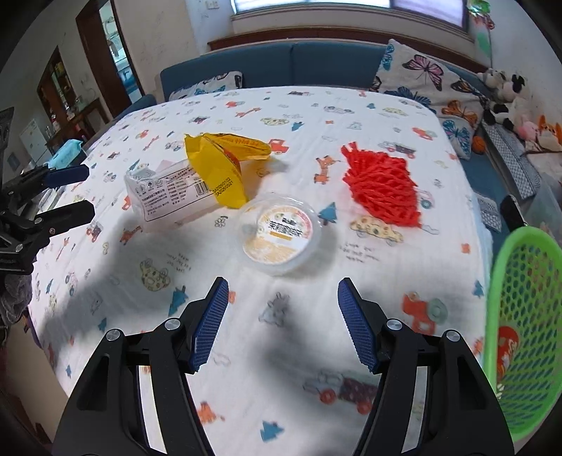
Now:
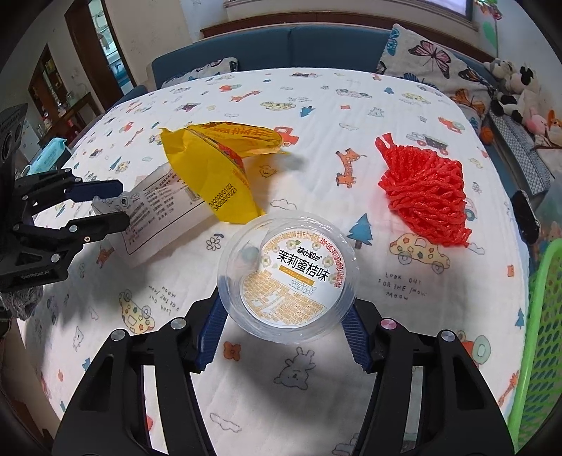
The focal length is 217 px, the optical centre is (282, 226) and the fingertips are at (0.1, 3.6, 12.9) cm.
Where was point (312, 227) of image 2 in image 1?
[292, 204]
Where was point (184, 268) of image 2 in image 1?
[196, 239]
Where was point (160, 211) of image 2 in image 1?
[175, 198]
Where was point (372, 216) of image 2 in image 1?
[339, 204]
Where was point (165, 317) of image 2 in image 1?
[179, 276]
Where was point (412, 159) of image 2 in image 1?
[365, 158]
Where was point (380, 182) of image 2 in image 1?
[344, 178]
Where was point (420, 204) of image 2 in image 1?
[369, 190]
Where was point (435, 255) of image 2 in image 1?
[389, 232]
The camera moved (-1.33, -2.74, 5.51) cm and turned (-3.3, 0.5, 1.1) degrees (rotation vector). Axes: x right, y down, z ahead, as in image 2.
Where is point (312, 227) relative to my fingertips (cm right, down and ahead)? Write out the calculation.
Match in image 1: (292, 204)
Lens distortion: small
Without the rotation = (292, 204) rotated by (3.3, -0.5, -1.1) degrees = (290, 191)
Disparity in y = 191 − 227 = -36 px
Pixels from centre = 191 − 226 = -35 px
Depth = (focal length × move down − pixels from centre × move ahead) / disparity = (217 × (-2.74) − (-35) × 5.51) / (-36) = (-594.58 − (-192.85)) / (-36) = -401.73 / (-36) = 11.2 cm
Right of the camera = (x − centre x) × depth / focal length = (312 − 282) × 11.2 / 217 = 1.5 cm
Down from the camera = (y − centre y) × depth / focal length = (227 − 226) × 11.2 / 217 = 0.1 cm
Offset = (right, down, depth) − fingertips = (1.5, 0.1, 11.2) − (0.1, 3.6, 12.9) = (1.4, -3.5, -1.7) cm
Is that point where the fingertips would close? no
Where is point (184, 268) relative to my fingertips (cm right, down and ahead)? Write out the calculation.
Match in image 1: (196, 239)
Lens distortion: small
Without the rotation = (196, 239) rotated by (3.3, -0.5, -1.1) degrees = (194, 228)
Disparity in y = 228 − 268 = -40 px
Pixels from centre = 228 − 226 = 2 px
Depth = (focal length × move down − pixels from centre × move ahead) / disparity = (217 × (-2.74) − 2 × 5.51) / (-40) = (-594.58 − 11.02) / (-40) = -605.6 / (-40) = 15.1 cm
Right of the camera ≈ -7.5 cm
Down from the camera ≈ 3.2 cm
Offset = (right, down, depth) − fingertips = (-7.5, 3.2, 15.1) − (0.1, 3.6, 12.9) = (-7.6, -0.4, 2.2) cm
Is that point where the fingertips would close? no
